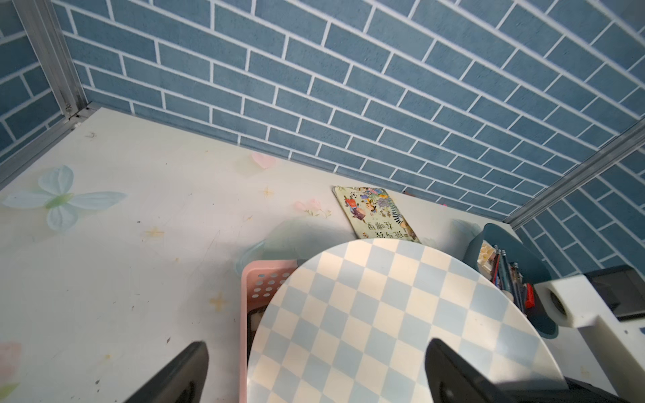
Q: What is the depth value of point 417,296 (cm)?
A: 21.2 centimetres.
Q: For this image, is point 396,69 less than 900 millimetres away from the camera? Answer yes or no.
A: Yes.
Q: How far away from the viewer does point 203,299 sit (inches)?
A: 11.5 inches.
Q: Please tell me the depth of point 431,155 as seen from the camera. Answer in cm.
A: 58.5 centimetres.
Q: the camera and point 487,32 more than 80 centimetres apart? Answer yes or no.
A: No.
